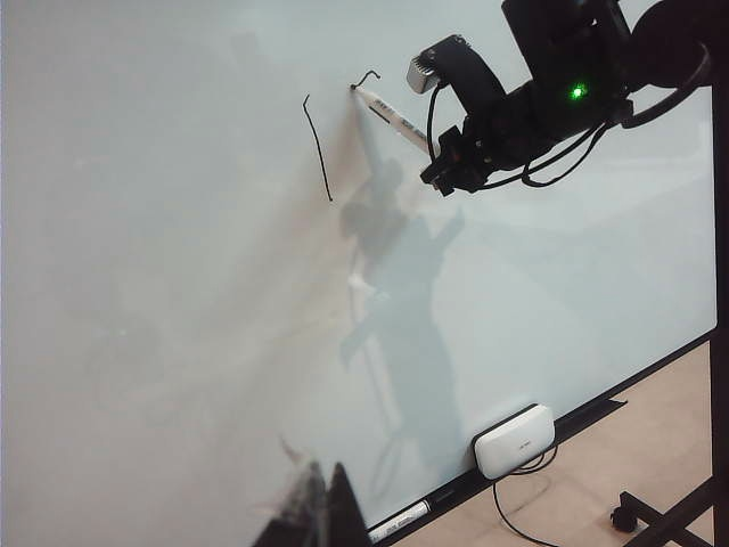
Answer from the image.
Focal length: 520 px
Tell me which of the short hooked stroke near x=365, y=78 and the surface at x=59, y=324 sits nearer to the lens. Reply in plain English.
That's the surface at x=59, y=324.

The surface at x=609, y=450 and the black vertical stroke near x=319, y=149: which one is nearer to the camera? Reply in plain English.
The black vertical stroke near x=319, y=149.

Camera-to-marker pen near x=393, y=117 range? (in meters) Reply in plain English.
Maybe 0.542 m.

